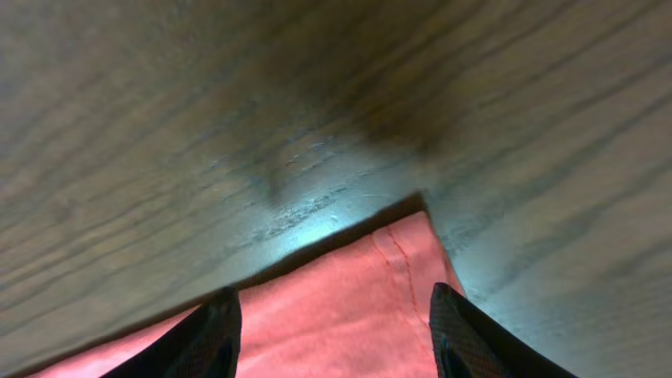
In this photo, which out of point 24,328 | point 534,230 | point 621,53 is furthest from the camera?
point 24,328

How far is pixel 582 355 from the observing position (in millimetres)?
130

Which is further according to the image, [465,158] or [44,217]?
[44,217]

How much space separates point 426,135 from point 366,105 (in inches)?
0.81

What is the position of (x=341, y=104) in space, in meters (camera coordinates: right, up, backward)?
(0.003, 0.025, -0.103)

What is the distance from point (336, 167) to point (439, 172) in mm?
33

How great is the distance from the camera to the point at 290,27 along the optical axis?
9.6 centimetres

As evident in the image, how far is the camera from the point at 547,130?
101mm

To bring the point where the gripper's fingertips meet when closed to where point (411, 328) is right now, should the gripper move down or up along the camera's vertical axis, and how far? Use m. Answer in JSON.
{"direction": "down", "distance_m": 0.018}

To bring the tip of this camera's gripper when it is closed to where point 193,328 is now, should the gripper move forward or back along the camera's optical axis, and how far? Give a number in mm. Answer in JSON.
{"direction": "back", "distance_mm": 26}

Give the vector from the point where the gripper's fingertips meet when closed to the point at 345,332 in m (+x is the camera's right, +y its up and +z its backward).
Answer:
(0.005, -0.022, -0.038)

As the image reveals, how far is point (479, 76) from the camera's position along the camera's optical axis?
3.81 inches

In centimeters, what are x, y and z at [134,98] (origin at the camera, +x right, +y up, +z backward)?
(-6.3, 2.9, -10.8)

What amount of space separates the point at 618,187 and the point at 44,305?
22.2 cm

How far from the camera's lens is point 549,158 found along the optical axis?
0.103 meters

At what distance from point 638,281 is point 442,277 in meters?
0.067

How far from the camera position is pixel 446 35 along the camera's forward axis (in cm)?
9.4

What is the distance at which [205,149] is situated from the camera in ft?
0.368

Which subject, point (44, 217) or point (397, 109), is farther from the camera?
point (44, 217)

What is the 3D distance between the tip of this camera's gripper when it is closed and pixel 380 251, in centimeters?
3.1

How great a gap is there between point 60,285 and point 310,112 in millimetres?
128

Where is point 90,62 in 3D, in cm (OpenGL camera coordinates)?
(-7.5, 3.9, -10.5)

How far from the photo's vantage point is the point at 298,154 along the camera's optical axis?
11.0 cm

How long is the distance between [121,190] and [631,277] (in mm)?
180

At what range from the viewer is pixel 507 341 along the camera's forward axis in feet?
0.206

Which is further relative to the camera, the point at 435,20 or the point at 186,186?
the point at 186,186

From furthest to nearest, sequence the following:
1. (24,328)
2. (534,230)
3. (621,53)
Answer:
(24,328) → (534,230) → (621,53)
